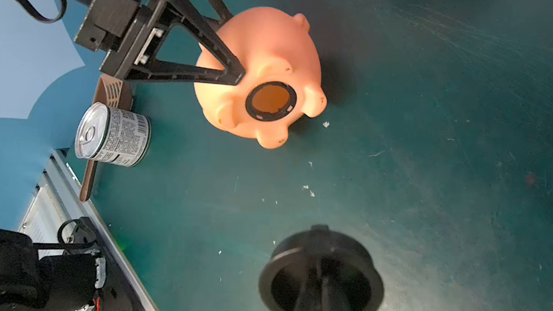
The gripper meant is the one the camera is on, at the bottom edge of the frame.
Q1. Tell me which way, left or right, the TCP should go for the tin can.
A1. left

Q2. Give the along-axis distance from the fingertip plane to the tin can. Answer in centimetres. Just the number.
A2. 30.2

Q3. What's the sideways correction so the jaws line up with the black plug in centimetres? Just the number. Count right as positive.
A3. -1.0

